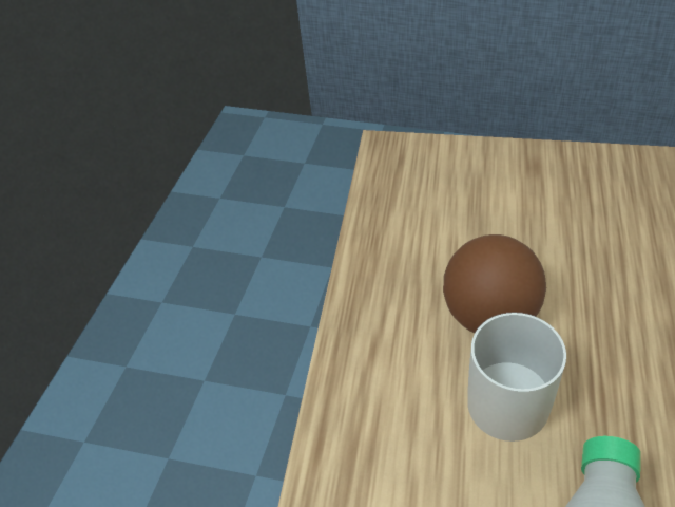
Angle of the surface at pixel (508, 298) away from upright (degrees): 37°
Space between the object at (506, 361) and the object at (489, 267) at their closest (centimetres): 0.8 centimetres
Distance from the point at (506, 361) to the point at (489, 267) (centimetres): 6.4 centimetres
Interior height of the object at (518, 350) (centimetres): 4.9 centimetres
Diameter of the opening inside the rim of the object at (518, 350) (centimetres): 5.0 centimetres
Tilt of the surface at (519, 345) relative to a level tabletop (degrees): 89°
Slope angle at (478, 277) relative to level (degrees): 37°
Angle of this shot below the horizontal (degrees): 47°
